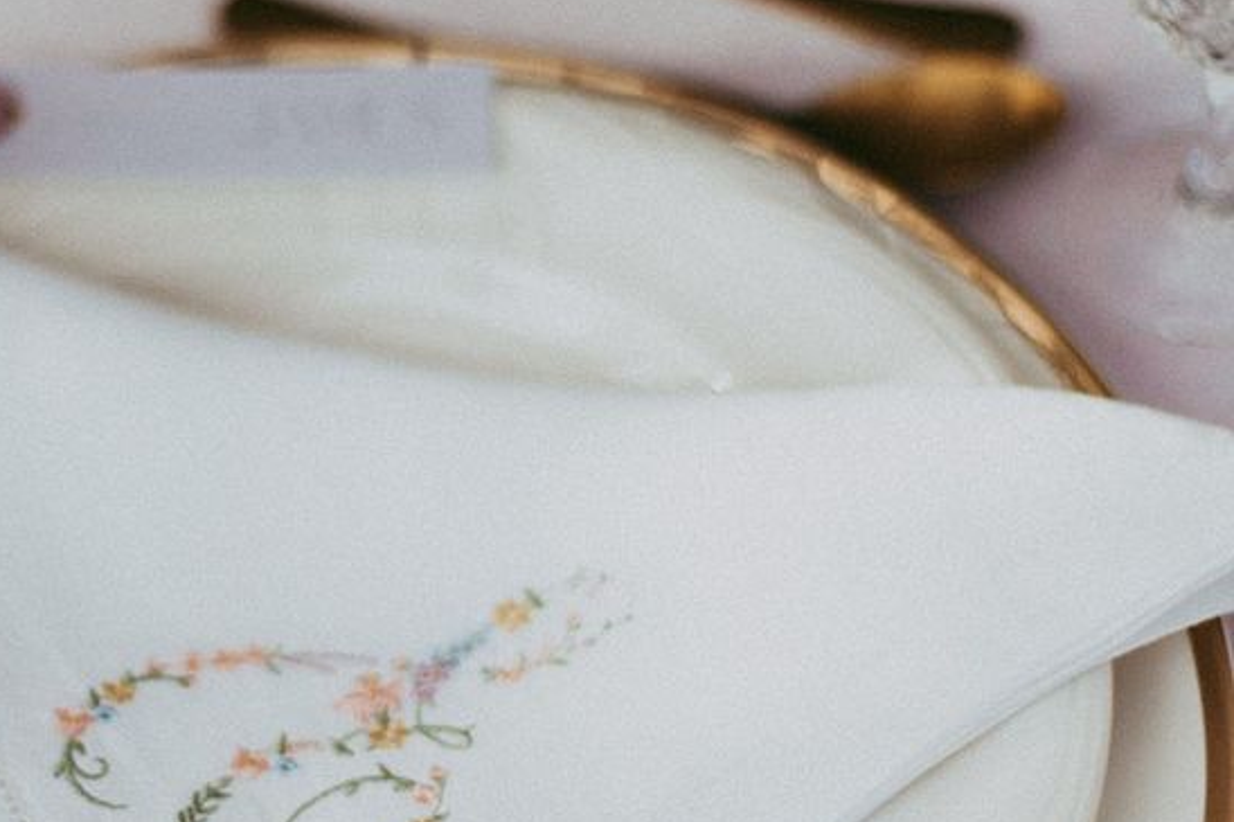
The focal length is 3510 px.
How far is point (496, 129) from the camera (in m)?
0.66
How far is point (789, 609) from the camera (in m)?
0.57
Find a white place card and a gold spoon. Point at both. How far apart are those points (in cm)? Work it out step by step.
White place card: pixel (246, 120), depth ≈ 66.6 cm
Gold spoon: pixel (854, 118), depth ≈ 67.9 cm
Difference in the image plane ≈ 11.7 cm
Depth difference = 67.9 − 66.6 = 1.3 cm
Distance = √(difference in the image plane² + depth difference²) = √(11.7² + 1.3²) = 11.8 cm
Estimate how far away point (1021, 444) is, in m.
0.57
